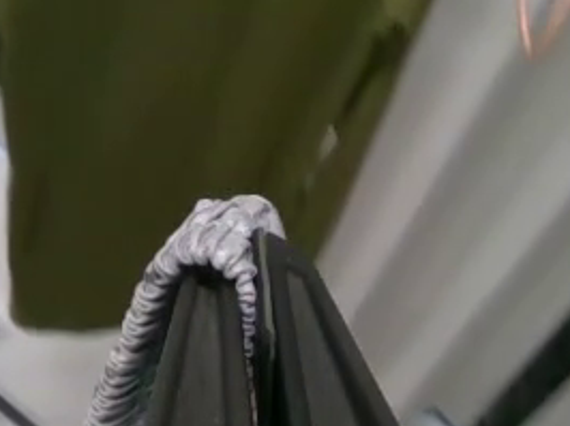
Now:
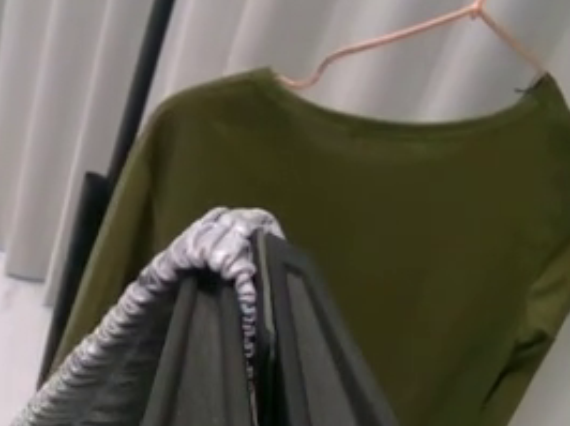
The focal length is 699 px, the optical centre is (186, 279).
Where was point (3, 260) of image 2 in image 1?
out of view
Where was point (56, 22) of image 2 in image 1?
out of view
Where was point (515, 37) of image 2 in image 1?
out of view
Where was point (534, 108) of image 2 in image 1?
out of view
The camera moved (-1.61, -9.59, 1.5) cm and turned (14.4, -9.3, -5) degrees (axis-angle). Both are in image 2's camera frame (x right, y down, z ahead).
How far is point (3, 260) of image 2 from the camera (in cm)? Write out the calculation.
In image 1: out of view, so can't triangulate
Depth by eye: about 200.4 cm
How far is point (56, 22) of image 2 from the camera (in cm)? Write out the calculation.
In image 1: out of view, so can't triangulate
Depth by eye: about 166.2 cm
